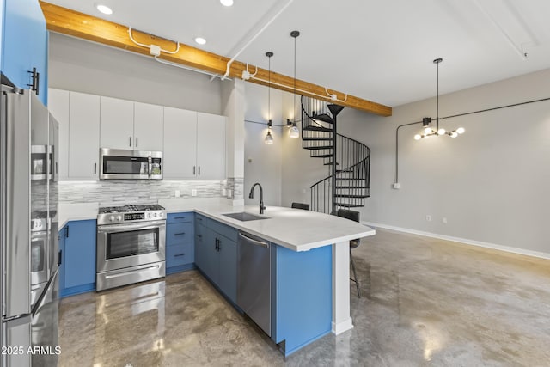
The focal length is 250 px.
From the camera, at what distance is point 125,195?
367cm

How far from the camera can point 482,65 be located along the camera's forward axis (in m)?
3.97

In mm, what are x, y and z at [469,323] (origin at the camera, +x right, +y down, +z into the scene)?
(1789, 1288, 2273)

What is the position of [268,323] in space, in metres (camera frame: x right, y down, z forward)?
(-0.05, 1.06, 1.88)

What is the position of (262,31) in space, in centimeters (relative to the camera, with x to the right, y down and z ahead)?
(-15, -180, 292)

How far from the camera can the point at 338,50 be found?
3475mm

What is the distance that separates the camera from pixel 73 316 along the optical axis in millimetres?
2344

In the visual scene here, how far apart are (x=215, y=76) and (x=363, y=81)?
2.71 metres

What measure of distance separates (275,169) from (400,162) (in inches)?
158

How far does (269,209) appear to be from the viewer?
138 inches

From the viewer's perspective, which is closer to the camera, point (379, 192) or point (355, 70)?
point (355, 70)

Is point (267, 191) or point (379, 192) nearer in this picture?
point (379, 192)

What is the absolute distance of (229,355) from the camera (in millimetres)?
1835

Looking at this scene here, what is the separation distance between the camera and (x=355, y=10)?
8.63ft

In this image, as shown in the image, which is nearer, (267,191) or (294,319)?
(294,319)

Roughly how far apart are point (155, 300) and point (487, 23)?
4890mm

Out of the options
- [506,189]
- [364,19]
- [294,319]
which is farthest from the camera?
[506,189]

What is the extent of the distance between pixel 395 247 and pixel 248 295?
3608 millimetres

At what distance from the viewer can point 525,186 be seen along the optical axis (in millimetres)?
4332

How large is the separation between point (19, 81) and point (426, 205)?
6.52 metres

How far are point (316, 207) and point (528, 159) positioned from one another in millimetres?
4833

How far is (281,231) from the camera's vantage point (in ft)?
6.61

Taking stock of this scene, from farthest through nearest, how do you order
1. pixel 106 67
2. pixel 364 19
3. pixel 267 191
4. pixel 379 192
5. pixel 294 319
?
pixel 267 191 > pixel 379 192 > pixel 106 67 > pixel 364 19 > pixel 294 319
